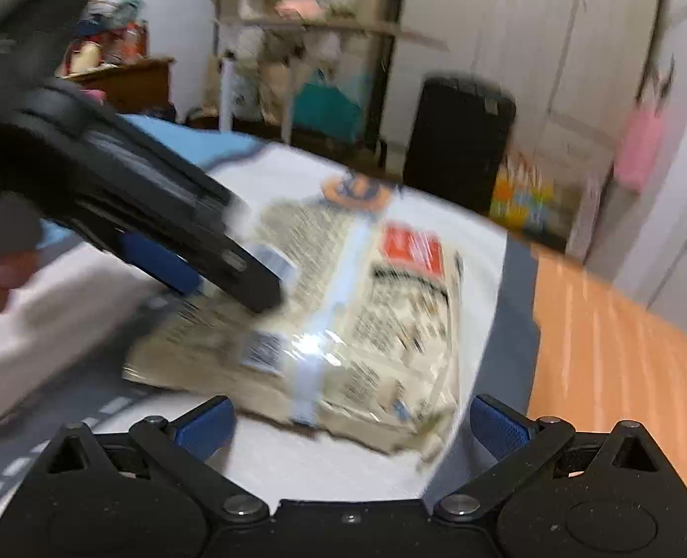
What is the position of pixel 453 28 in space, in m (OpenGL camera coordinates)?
(0.432, 1.025, -1.200)

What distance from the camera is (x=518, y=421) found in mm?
96

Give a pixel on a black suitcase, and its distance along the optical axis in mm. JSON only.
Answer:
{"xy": [457, 141], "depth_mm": 1272}

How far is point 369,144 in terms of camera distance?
1496 millimetres

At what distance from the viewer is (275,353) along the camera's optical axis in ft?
0.477

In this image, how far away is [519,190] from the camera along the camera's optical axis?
4.464 feet

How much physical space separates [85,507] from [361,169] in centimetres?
166.6

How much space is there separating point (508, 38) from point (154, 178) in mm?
1569

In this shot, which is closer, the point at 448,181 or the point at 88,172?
the point at 88,172

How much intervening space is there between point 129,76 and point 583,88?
1.698 metres

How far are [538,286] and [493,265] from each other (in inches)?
1.70

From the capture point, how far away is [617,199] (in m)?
1.054

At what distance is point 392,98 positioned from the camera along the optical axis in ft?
4.840

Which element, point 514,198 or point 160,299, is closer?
point 160,299

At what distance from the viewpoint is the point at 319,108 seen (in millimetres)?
1351

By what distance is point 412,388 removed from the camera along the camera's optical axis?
143 mm

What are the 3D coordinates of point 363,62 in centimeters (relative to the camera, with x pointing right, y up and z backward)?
(8.9, 101.4, -151.9)
